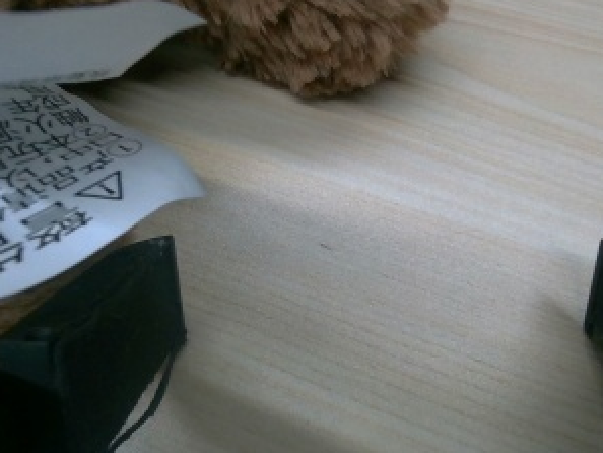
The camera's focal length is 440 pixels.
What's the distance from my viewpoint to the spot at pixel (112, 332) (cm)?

6.4 centimeters or so.

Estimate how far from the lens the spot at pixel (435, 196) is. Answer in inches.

4.4 inches or so.

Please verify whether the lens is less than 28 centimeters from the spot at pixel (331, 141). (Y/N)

Y

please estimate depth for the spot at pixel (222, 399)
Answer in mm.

93 millimeters.

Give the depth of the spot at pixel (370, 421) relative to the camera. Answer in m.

Depth: 0.089 meters.

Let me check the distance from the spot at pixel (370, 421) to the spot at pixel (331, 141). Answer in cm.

Roughly 7.2 centimeters.

